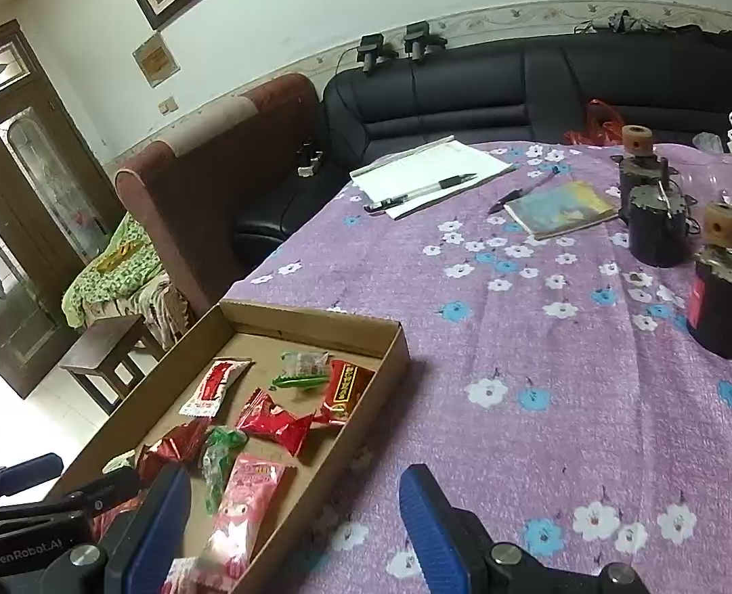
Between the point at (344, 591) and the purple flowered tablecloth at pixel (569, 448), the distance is 150 millimetres.
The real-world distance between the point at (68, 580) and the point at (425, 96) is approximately 1524 millimetres.
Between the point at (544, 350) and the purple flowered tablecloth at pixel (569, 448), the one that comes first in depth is the purple flowered tablecloth at pixel (569, 448).
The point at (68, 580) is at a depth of 50 millimetres.
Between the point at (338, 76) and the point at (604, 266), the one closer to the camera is the point at (604, 266).
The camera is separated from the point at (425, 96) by 1340 millimetres.
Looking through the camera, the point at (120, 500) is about 165 millimetres away.
